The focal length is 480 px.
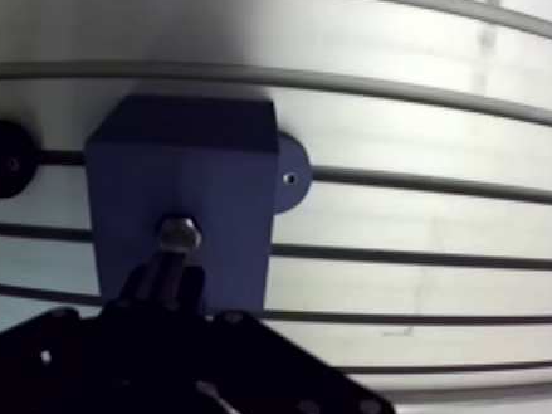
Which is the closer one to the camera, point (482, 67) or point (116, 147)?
point (116, 147)

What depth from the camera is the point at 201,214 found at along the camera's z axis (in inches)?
7.40

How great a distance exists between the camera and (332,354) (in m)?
0.324

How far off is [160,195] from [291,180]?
87mm

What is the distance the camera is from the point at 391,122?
24.5cm

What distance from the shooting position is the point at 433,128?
0.810 feet

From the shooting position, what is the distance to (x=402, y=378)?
0.341 metres

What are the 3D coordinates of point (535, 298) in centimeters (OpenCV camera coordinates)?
(18.8, 6.5, 30.8)

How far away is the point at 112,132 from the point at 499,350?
1.027ft

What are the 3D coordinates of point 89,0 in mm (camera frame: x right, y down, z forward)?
(-90, -102, 208)

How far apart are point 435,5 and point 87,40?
0.176 m

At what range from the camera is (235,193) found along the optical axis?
0.184 metres

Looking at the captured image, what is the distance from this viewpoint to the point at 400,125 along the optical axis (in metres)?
0.246

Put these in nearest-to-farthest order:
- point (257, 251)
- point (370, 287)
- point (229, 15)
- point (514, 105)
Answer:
1. point (257, 251)
2. point (229, 15)
3. point (514, 105)
4. point (370, 287)

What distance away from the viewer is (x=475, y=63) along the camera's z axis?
23.0cm

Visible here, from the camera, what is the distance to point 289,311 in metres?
0.311

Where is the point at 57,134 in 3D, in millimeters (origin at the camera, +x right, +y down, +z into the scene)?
(-118, -40, 241)

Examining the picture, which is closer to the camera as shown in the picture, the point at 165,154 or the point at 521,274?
the point at 165,154

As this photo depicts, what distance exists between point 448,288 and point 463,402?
0.391 feet

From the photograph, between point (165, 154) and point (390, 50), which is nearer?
point (165, 154)

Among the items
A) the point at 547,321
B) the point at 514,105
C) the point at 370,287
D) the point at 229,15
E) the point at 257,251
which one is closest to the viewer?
the point at 257,251

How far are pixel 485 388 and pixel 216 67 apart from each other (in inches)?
12.66

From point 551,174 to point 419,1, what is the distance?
0.133 meters
